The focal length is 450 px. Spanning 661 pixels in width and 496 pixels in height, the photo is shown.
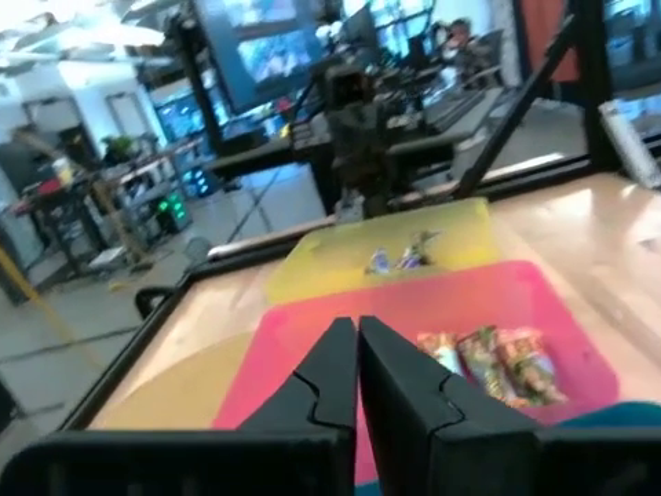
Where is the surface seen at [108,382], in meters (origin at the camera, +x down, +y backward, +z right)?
(0.163, -0.526, -0.271)

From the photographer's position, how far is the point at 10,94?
4363 mm

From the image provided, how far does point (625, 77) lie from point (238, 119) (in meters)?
2.613

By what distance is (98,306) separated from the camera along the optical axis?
3312 millimetres

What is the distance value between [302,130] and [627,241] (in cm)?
40.7

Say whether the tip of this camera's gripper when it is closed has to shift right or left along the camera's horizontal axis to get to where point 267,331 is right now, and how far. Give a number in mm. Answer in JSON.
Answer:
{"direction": "left", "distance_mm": 64}

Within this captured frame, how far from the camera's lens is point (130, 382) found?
1.750ft

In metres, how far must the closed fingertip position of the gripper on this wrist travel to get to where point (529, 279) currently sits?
0.326

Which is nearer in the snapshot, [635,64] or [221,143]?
[221,143]

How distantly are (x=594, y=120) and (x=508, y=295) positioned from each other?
0.432 meters

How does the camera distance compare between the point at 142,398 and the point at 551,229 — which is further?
the point at 551,229

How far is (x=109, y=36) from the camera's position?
4.533 meters

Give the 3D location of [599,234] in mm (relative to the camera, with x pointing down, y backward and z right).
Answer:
(-15, -533, 314)

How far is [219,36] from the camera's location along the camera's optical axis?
43.15 inches

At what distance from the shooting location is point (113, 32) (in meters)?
4.536

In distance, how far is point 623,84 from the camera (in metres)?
2.728

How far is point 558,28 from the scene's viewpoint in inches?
26.07

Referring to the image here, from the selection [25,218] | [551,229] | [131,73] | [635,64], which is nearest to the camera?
[551,229]

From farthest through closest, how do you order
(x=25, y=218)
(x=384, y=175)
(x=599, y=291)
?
(x=25, y=218)
(x=384, y=175)
(x=599, y=291)

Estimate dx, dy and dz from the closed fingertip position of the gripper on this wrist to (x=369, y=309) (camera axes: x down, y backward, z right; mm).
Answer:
(39, -321, 32)

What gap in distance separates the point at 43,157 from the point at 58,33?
1.268m

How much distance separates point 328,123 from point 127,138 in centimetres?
459.9

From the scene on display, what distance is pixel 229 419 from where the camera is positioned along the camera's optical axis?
296 millimetres

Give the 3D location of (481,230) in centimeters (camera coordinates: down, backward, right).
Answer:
(-1.9, -51.4, 17.0)

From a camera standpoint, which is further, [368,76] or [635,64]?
[635,64]

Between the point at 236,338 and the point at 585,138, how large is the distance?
60.1 centimetres

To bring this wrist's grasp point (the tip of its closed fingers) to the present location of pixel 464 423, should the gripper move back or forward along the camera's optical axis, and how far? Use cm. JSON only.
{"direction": "back", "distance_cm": 5.1}
